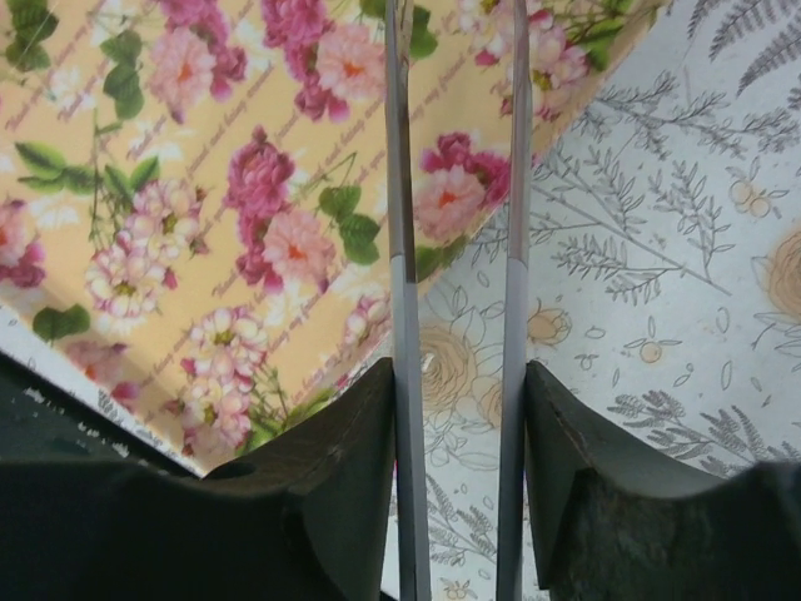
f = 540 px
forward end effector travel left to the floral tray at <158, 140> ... 12.4 centimetres
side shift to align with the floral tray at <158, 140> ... left 13.2 centimetres
